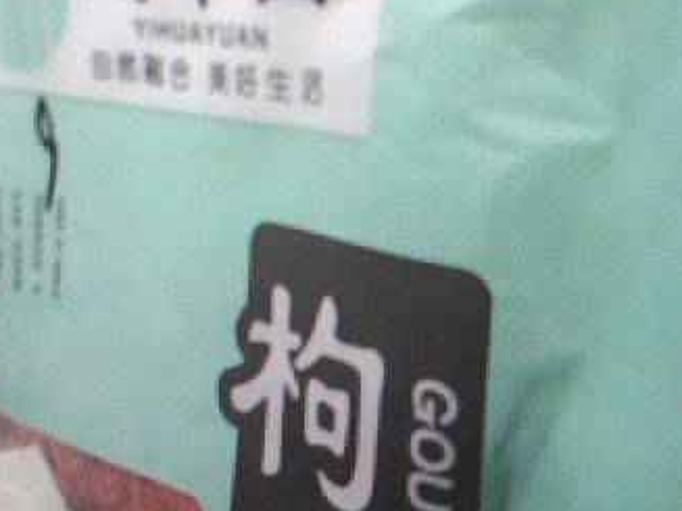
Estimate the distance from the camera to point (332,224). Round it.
~8 centimetres.
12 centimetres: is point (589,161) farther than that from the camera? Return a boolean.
False
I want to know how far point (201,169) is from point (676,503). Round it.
~5 centimetres.
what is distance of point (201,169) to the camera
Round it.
~9 centimetres.
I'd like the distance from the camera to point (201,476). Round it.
~10 centimetres.
